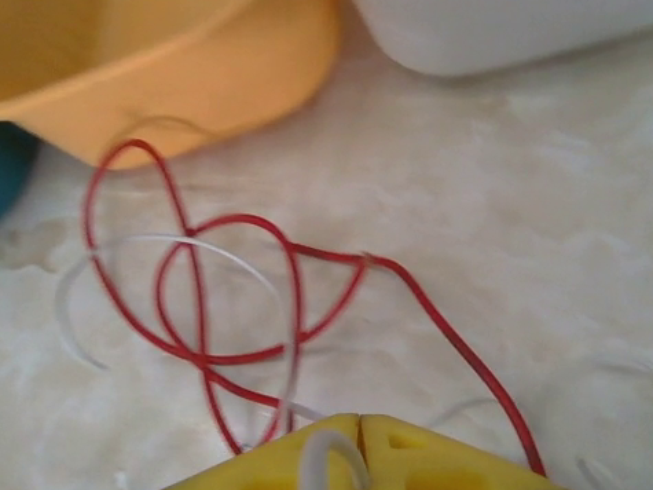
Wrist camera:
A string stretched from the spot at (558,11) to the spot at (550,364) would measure 0.11 m.
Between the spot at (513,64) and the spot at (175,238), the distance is 0.15 m.
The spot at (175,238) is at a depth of 0.23 m.
